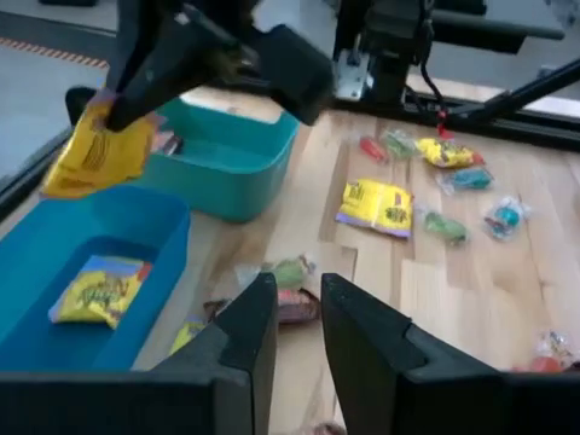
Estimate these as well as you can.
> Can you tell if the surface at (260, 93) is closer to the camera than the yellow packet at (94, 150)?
Nope
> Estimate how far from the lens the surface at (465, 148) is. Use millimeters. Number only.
531
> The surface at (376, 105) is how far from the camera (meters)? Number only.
0.596
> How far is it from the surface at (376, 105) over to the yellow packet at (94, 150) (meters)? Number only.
0.467
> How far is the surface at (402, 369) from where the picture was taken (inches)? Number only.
2.3
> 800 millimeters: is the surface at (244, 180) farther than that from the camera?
Nope
